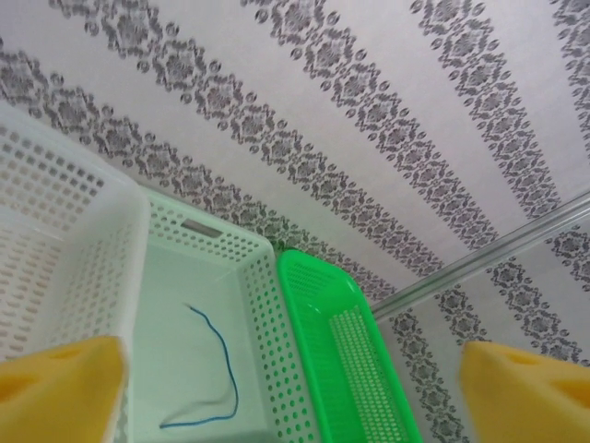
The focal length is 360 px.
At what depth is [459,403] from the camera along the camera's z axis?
76.6cm

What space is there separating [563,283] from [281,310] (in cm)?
60.1

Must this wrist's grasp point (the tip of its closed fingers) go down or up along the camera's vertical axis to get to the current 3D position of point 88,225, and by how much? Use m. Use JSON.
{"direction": "up", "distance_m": 0.033}

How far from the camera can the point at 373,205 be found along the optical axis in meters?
0.67

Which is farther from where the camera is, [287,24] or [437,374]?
[437,374]

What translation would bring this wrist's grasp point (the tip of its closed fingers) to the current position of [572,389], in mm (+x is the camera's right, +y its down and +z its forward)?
(55, -2, -23)

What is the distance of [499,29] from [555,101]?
0.19m

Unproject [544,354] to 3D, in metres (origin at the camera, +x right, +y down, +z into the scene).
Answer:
(0.502, 0.256, 0.705)

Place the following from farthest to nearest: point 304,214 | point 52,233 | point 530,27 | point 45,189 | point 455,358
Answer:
1. point 455,358
2. point 304,214
3. point 530,27
4. point 52,233
5. point 45,189

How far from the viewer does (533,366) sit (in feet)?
0.25

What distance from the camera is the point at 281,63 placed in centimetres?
44.1

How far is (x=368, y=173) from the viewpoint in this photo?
60.4 centimetres

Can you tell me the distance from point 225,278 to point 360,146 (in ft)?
0.98

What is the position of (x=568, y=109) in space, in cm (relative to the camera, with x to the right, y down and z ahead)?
(44.6, -18.4, 57.3)

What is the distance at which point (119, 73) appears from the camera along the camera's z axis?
0.41 meters

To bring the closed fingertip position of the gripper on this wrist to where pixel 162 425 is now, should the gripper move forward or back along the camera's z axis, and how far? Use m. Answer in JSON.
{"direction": "forward", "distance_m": 0.287}

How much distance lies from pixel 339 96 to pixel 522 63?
0.26 metres

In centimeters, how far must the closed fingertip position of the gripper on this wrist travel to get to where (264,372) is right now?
46.2

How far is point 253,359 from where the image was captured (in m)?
0.54

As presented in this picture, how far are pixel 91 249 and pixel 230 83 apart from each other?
0.25 m

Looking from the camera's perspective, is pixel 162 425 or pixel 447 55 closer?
pixel 162 425

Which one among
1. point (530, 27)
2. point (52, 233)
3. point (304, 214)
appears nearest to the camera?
point (52, 233)

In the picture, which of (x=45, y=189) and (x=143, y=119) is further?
(x=143, y=119)

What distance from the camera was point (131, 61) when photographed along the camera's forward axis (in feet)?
1.34

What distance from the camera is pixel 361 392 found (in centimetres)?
65.7

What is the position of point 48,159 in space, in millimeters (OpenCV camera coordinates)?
(-238, -65, 356)

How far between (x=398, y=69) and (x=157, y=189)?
1.258 ft
